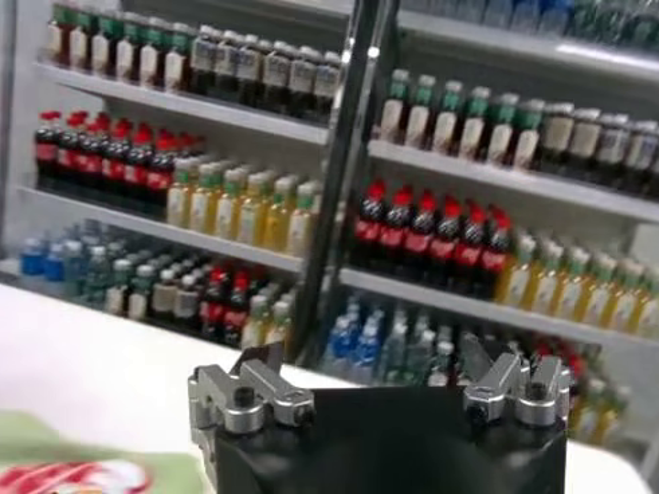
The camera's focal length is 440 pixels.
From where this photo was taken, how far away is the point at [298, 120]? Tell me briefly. About 1.248 m.
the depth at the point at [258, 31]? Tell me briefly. Somewhere near 1.460 m.
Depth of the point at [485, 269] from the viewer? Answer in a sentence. It's 1.193 m away.
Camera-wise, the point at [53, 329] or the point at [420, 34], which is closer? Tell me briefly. The point at [53, 329], I think.
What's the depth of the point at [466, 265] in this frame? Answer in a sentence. The camera is 1.193 m from the point at [466, 265].
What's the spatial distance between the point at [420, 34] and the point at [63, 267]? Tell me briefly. Estimated: 1.233 m.
